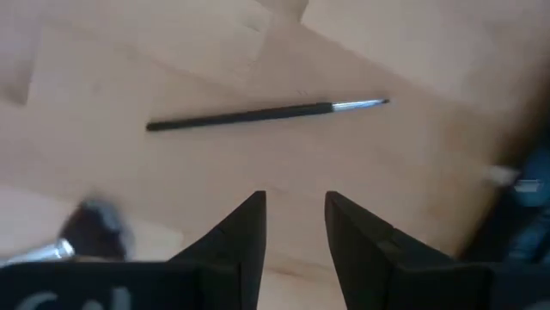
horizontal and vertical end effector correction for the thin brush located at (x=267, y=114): 0.01 meters to the left, then 0.02 meters up
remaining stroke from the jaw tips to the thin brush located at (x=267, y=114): 0.06 meters
